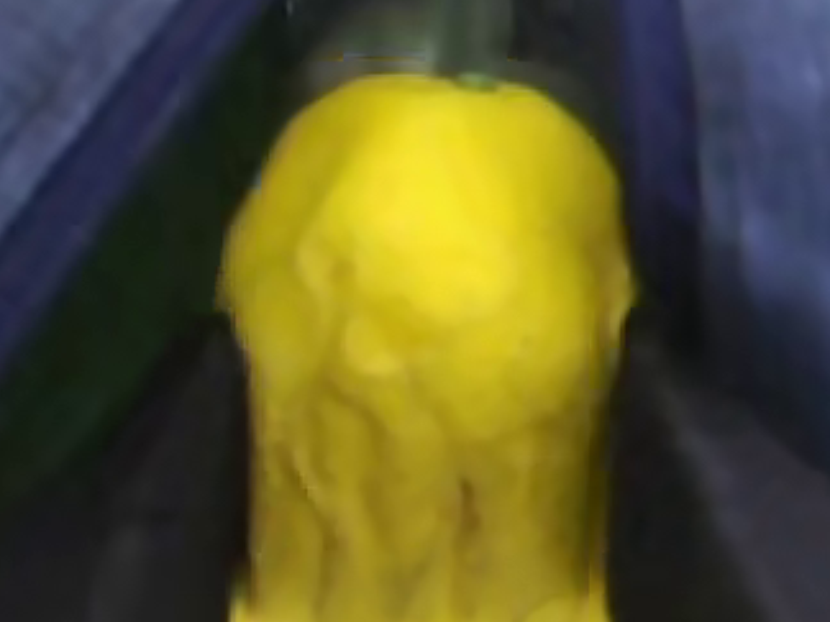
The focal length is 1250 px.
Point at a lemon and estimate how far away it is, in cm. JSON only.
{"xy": [426, 415], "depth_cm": 9.2}
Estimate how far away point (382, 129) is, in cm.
9.6
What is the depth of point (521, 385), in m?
0.093
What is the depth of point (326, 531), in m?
0.097
